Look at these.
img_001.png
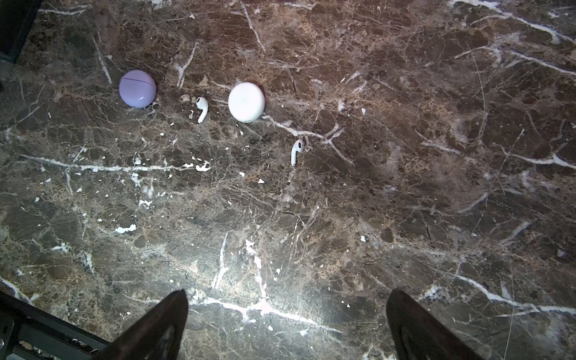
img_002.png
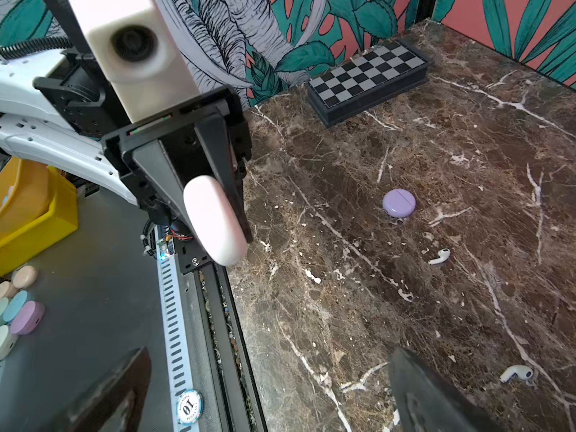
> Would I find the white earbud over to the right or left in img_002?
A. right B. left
A
